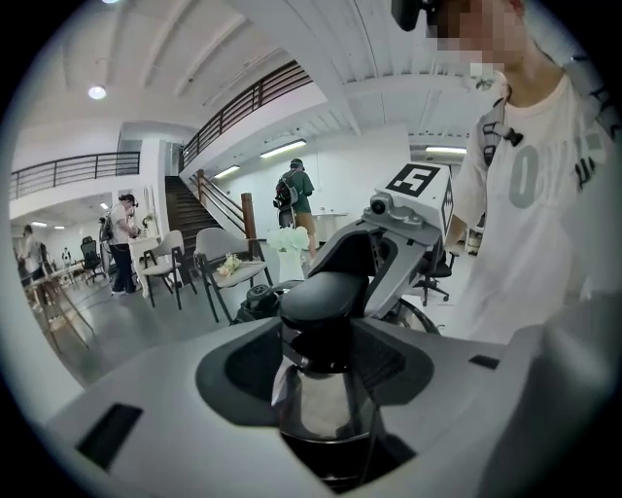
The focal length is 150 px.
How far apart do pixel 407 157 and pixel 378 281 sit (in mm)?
3368

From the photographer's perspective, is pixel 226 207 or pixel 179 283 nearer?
pixel 179 283

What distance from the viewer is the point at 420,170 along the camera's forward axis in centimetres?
14.3

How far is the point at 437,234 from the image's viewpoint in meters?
0.123

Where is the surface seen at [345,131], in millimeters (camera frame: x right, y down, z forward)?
(661, -2490, 2623)

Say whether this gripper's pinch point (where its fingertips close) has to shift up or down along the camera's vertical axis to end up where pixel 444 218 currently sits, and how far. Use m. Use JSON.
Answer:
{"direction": "up", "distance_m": 0.085}

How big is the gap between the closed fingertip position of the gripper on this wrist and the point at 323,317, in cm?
1.5

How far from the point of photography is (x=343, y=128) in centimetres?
261.8

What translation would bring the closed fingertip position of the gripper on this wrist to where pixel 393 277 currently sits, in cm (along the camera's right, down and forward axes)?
(6.1, -2.7, 0.9)

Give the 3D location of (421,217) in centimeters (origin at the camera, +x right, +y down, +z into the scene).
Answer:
(11.6, -3.3, 13.7)

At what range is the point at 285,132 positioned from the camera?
2580mm

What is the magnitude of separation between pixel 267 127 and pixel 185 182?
148.63 inches

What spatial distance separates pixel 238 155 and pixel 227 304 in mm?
3695

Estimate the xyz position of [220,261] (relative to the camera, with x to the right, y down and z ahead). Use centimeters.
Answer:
(-75.6, 10.5, 105.6)

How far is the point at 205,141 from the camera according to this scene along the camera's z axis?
2.926 metres

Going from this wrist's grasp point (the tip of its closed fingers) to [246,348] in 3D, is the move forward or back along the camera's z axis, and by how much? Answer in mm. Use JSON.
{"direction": "back", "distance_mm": 53}

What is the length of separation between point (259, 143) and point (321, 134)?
141.4 centimetres

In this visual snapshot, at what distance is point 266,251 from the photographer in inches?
129.17

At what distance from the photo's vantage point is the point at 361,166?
274.4 centimetres

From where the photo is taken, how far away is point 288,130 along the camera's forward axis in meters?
2.529

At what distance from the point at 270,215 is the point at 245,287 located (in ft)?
8.426

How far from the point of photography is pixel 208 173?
3772 mm

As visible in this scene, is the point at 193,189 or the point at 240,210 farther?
the point at 193,189

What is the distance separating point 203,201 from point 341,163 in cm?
370.9

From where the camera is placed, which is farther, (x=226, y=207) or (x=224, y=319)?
(x=226, y=207)

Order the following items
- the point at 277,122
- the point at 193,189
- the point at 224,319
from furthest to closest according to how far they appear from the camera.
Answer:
the point at 193,189 > the point at 277,122 > the point at 224,319

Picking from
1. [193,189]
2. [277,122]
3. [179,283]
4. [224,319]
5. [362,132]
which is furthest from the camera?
[193,189]
